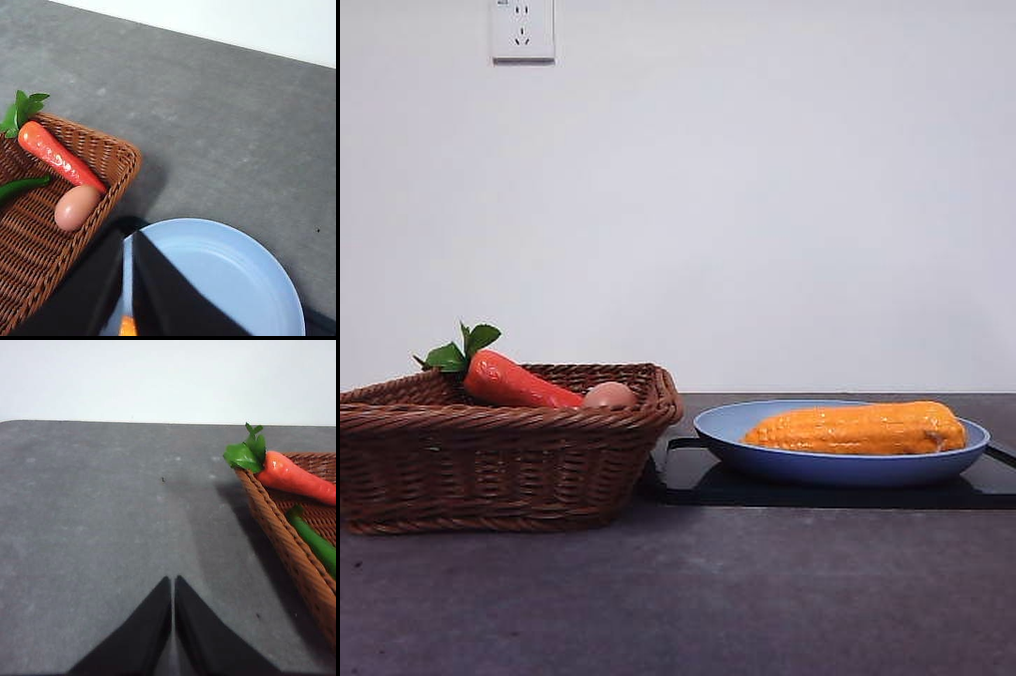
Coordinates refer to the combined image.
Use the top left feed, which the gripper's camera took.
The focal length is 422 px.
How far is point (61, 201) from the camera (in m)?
0.48
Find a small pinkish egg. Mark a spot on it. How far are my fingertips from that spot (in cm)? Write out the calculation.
Where the fingertips would meet: at (129, 242), depth ≈ 12.3 cm
Small pinkish egg: at (77, 206), depth ≈ 46.5 cm
Forward = object depth − fingertip depth = 46.5 − 12.3 = 34.2 cm
Right of the fingertips ≈ -5.4 cm
Down from the fingertips ≈ 4.3 cm
Straight-line distance = √(forward² + right² + down²) = √(34.2² + (-5.4)² + 4.3²) = 34.9 cm
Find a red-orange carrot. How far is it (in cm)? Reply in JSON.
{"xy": [59, 157], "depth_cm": 52.3}
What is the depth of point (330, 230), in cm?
46.7
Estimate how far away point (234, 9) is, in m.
0.70
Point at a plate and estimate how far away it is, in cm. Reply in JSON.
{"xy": [222, 282], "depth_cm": 42.8}
